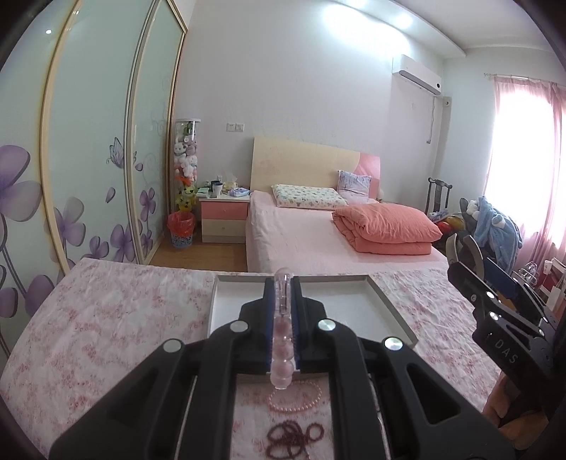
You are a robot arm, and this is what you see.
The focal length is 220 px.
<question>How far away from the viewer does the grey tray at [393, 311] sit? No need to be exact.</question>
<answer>35 centimeters</answer>
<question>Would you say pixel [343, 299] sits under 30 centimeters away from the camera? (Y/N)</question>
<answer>N</answer>
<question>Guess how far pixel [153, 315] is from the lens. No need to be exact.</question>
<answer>31 centimeters</answer>
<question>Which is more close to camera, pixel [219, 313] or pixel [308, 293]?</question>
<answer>Pixel [219, 313]</answer>
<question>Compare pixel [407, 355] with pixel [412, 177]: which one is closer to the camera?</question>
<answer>Pixel [407, 355]</answer>
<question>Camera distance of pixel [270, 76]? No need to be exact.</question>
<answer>183 centimeters</answer>
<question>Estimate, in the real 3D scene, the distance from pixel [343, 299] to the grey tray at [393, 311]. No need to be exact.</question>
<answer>11 centimeters</answer>
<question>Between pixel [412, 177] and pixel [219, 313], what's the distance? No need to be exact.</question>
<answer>309 centimeters</answer>
